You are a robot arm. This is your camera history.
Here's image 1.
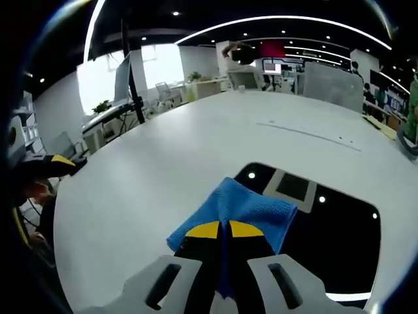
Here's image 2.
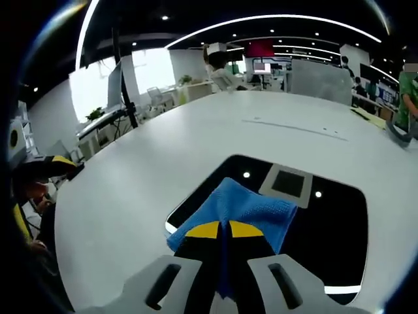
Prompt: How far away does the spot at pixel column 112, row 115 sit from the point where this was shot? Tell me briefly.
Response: Its depth is about 465 millimeters.

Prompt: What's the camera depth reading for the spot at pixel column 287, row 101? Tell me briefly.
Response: That's 536 millimeters.

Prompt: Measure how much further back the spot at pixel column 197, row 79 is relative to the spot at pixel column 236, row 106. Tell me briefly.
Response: 3141 millimeters more distance.

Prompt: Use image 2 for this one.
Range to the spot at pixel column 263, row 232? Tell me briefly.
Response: Its depth is about 102 millimeters.

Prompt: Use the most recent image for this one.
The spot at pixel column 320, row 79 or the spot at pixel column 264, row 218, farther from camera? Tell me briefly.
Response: The spot at pixel column 320, row 79 is the more distant one.

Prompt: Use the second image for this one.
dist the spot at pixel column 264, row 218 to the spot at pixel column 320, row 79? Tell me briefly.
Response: Somewhere around 976 millimeters.

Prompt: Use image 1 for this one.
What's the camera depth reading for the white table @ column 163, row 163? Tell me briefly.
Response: Depth: 245 millimeters.

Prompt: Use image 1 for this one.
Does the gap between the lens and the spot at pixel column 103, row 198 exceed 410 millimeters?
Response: No.

